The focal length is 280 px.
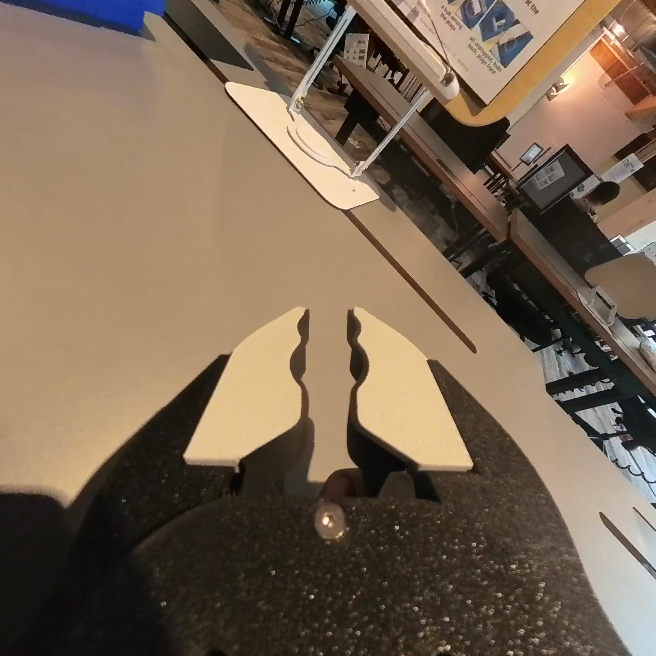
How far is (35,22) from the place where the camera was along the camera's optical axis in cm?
23.0

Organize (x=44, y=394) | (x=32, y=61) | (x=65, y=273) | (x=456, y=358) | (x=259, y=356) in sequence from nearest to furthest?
(x=259, y=356) → (x=44, y=394) → (x=65, y=273) → (x=32, y=61) → (x=456, y=358)

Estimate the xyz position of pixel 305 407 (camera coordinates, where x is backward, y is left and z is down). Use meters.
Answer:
(-0.177, 0.014, 0.051)

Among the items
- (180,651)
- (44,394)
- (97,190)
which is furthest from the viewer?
(97,190)

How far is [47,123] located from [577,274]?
7.870 feet

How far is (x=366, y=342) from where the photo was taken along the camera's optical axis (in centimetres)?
9.9

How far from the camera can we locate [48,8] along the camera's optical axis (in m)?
0.25

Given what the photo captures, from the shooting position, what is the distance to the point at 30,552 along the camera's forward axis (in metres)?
0.10

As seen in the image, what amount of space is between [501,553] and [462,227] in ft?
5.60

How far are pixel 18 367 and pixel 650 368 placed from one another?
7.768ft

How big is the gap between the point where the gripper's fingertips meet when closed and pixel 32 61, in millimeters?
299

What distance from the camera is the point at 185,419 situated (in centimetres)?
7.1

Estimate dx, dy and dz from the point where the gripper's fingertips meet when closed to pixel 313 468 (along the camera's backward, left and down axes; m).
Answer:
(-0.028, 0.009, 0.098)

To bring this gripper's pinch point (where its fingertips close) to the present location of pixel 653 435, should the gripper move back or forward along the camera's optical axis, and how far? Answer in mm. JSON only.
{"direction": "forward", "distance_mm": 1605}

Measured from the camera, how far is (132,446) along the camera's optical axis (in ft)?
0.21

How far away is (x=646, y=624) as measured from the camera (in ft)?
1.03

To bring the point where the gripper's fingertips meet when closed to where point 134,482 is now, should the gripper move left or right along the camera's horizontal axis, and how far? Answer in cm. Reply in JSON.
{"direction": "left", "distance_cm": 4.0}

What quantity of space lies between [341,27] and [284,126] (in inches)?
5.81

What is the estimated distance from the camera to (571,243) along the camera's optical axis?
71.72 inches

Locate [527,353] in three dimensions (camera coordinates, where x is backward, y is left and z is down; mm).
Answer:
(-477, -345, 45)

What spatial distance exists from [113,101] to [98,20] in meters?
0.14

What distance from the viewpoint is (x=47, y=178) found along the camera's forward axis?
0.17 meters

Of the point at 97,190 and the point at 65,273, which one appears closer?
the point at 65,273

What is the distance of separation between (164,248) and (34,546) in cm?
16.2

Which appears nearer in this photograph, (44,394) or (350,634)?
(350,634)

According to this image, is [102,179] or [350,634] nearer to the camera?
[350,634]

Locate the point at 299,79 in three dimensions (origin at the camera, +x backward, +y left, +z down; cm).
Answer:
(-315.2, 32.7, -284.6)
